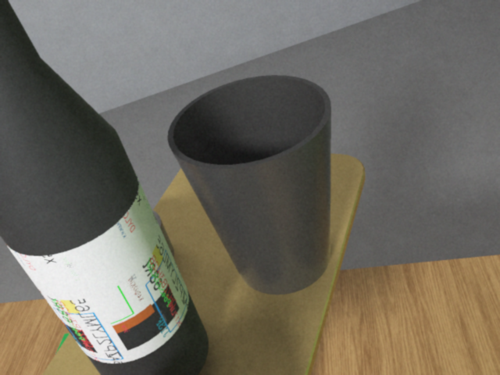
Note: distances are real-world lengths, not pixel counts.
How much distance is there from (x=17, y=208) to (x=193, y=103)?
0.417 feet

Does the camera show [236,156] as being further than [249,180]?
Yes

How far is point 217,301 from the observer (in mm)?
316

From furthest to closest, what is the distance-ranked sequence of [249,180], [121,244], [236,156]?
[236,156]
[249,180]
[121,244]

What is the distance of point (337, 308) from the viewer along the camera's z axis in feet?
2.128

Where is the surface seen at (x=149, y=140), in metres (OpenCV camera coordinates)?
(-0.467, -0.220, 2.427)

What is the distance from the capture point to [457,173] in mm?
1809

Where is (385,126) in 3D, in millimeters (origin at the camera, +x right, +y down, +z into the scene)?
(549, -248, 2114)

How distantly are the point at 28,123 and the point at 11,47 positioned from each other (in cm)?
2.5

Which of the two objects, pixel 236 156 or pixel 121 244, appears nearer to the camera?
pixel 121 244

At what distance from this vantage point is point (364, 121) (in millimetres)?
2171

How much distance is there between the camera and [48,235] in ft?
0.639

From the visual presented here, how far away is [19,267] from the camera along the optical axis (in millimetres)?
1925

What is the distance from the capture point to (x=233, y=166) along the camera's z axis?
235mm

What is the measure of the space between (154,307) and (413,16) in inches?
115.09

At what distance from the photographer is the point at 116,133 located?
0.698ft

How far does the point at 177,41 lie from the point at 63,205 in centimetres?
260.5

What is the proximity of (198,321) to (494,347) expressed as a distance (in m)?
0.421

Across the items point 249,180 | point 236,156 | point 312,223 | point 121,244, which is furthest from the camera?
point 236,156

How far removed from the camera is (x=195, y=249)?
0.354 metres

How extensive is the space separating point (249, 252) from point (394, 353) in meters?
0.376

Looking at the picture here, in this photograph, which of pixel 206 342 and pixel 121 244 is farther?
pixel 206 342

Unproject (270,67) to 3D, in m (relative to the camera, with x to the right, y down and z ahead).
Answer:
(0.108, -0.627, 2.730)
